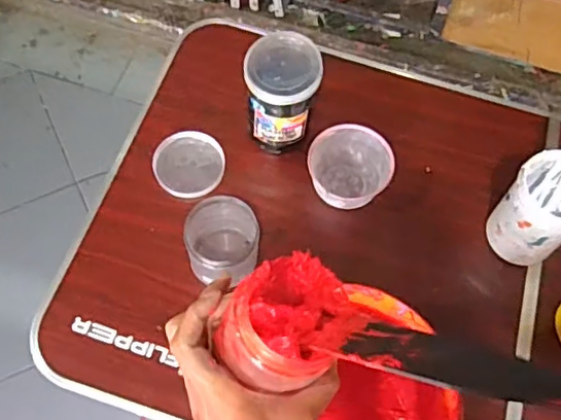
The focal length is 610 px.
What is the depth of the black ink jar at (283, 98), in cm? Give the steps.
Edges: (279, 30), (279, 152)
True size: about 16.7 cm
Size in the image = 152 - 30 = 122 px
Distance = focal length * true size / size in the image = 610 * 16.7 / 122 = 83.5 cm
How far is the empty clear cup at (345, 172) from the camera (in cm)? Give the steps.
Edges: (307, 166), (395, 166)
True size: about 12.5 cm
Size in the image = 395 - 307 = 88 px
Distance = focal length * true size / size in the image = 610 * 12.5 / 88 = 86.6 cm
